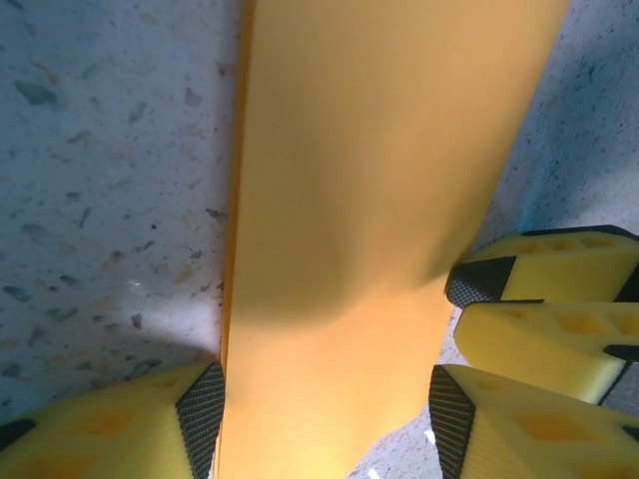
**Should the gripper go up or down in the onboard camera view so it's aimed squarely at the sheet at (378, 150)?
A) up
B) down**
A)

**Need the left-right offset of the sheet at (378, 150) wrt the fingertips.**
right by 12mm

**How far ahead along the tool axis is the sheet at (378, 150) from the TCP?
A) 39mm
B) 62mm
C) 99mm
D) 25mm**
D)

